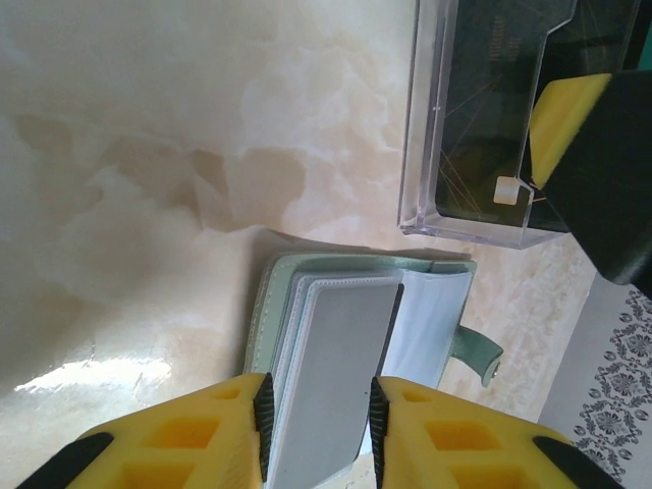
Of point <209, 241> and the flat grey-green bifold card holder located at <336, 346>, the camera is farther from the flat grey-green bifold card holder located at <336, 346>.
The distance between the camera and point <169, 56> comes out to 9.0 centimetres.
The estimated depth of point <203, 396> from the camera is 7.7 centimetres.
The camera is separated from point <344, 252> by 15.4 centimetres.
Point <183, 197> sits 10.3 centimetres from the camera.
